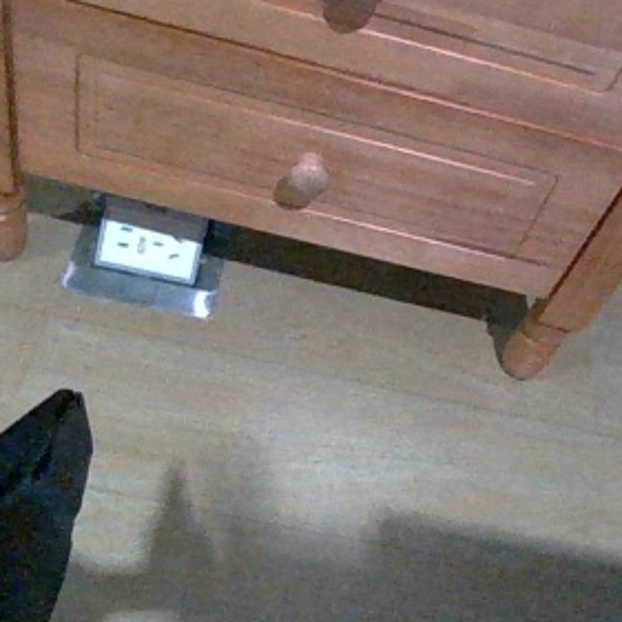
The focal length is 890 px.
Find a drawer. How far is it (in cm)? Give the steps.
Pixel: (153, 111)
Endpoints: (16, 78), (589, 221)
Size in pixels = sqrt((589 - 16)**2 + (221 - 78)**2) = 591 px
True size ~ 35.8 cm
Distance = focal length * true size / size in pixels = 890 * 35.8 / 591 = 53.9 cm
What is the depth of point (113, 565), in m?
0.551
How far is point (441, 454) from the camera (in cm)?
65.6
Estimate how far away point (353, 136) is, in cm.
52.0
